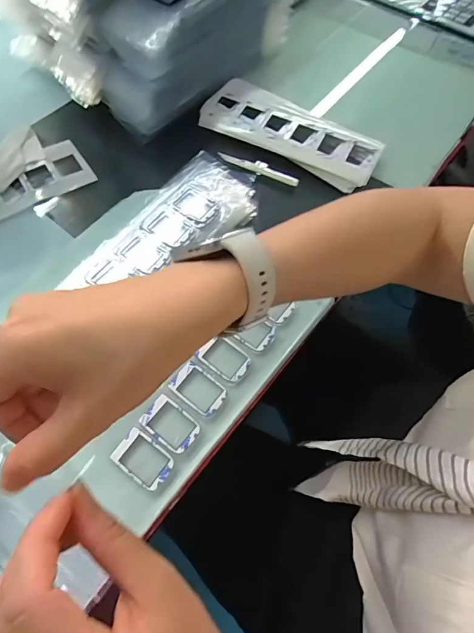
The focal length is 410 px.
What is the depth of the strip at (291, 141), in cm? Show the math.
Edge pixels: (207, 99), (371, 175)
Actual span across the view ≈ 23.8 cm
Span in pixels = sqrt((371 - 207)^2 + (175 - 99)^2) = 181 px
Depth = focal length * actual span / span in pixels = 410 * 23.8 / 181 = 53.9 cm
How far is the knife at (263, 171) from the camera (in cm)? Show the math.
Edge pixels: (218, 154), (298, 182)
Actual span across the view ≈ 10.8 cm
Span in pixels = sqrt((298 - 218)^2 + (182 - 154)^2) = 85 px
Depth = focal length * actual span / span in pixels = 410 * 10.8 / 85 = 52.1 cm
